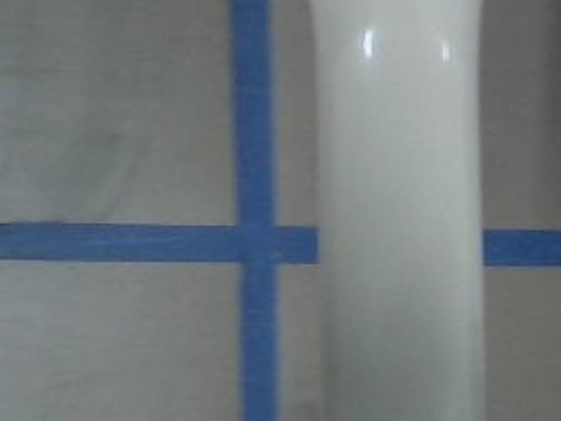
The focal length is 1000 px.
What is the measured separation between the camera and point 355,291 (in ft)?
0.417

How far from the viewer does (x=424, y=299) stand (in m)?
0.126

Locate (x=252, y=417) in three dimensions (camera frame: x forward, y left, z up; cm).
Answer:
(26.6, 0.7, -5.4)

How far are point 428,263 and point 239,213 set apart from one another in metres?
0.126

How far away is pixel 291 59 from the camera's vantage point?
0.236 m

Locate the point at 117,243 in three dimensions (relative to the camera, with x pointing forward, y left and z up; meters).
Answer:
(0.252, 0.041, -0.008)

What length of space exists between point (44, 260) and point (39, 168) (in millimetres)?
24

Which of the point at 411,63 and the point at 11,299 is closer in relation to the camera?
the point at 411,63

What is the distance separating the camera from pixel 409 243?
0.413 ft

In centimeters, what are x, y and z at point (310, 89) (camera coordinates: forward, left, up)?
(23.8, -0.7, 2.9)

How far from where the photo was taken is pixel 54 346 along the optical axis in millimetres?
262

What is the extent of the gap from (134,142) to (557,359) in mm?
121

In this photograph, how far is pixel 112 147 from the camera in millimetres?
244

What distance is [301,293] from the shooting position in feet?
0.834

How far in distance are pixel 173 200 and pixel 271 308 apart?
37 mm

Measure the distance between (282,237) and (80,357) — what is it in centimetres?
6.2

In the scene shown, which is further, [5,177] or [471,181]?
[5,177]

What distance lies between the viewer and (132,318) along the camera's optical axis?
258 millimetres

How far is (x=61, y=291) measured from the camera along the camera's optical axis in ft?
0.842

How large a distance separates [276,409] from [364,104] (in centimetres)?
15.4

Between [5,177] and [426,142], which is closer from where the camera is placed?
[426,142]
